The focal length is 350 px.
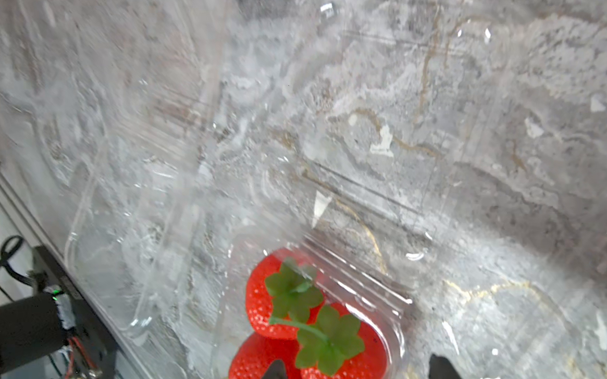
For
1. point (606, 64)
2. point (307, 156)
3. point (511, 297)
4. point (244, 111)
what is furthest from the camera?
point (244, 111)

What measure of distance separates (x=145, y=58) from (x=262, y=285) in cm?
19.9

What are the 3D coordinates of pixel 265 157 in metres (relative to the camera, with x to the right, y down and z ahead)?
(-0.020, -0.018, 0.207)

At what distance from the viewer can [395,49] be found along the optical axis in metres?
0.145

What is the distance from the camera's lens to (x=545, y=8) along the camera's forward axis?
10.5 centimetres

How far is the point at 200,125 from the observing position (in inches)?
9.63

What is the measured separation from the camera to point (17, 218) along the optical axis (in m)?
0.554

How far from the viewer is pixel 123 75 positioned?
12.01 inches

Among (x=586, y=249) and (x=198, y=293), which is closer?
(x=586, y=249)

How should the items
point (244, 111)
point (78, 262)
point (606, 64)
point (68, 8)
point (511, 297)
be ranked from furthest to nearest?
1. point (78, 262)
2. point (68, 8)
3. point (244, 111)
4. point (511, 297)
5. point (606, 64)

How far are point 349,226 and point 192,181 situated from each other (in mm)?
132

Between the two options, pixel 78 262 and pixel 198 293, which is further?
pixel 78 262

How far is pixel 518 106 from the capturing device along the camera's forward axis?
115 mm

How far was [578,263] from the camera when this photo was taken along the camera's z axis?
108 millimetres

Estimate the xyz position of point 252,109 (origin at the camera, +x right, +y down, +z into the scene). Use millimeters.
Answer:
(-27, -44, 210)

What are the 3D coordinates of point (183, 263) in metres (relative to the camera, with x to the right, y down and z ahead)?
(-0.086, 0.051, 0.281)

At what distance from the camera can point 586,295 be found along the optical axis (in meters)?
0.107

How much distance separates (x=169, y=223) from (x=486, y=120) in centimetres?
24.0

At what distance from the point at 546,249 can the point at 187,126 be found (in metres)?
0.225

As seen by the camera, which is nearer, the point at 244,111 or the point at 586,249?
the point at 586,249

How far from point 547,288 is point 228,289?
19.2 cm

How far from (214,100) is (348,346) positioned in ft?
0.531

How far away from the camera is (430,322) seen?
0.149 metres
